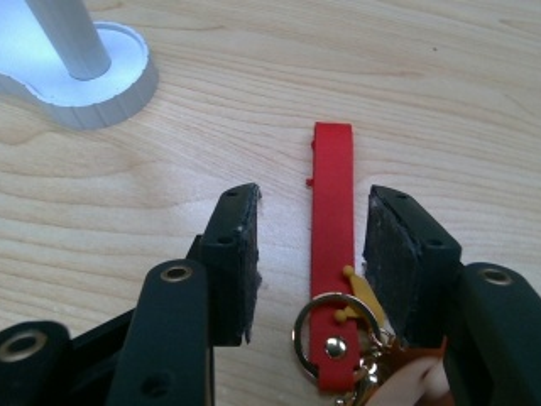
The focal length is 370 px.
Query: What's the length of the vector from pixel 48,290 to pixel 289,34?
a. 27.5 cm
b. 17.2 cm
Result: b
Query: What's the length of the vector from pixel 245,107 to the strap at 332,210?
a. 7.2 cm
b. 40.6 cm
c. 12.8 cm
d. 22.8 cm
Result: a
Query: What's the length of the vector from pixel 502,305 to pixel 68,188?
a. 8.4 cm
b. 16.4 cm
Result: b
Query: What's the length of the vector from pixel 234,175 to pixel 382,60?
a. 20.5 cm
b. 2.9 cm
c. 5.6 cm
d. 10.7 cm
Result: d
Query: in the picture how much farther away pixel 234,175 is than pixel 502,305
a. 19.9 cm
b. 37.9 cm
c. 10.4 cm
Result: c
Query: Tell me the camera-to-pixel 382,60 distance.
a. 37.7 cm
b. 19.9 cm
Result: b
